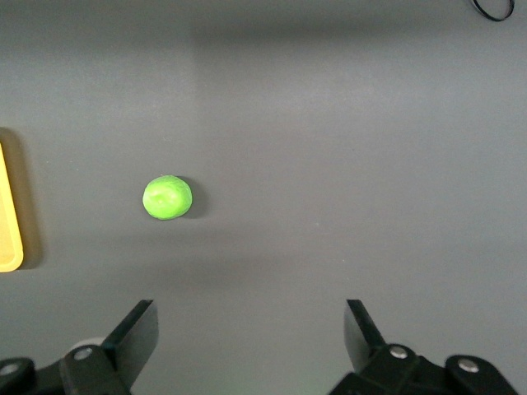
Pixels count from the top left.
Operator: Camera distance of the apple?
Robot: approximately 510 millimeters
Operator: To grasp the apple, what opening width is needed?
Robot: approximately 81 millimeters
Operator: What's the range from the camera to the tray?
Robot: approximately 591 millimeters
